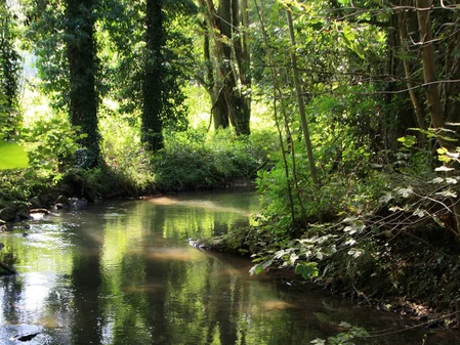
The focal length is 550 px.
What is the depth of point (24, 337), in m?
5.691
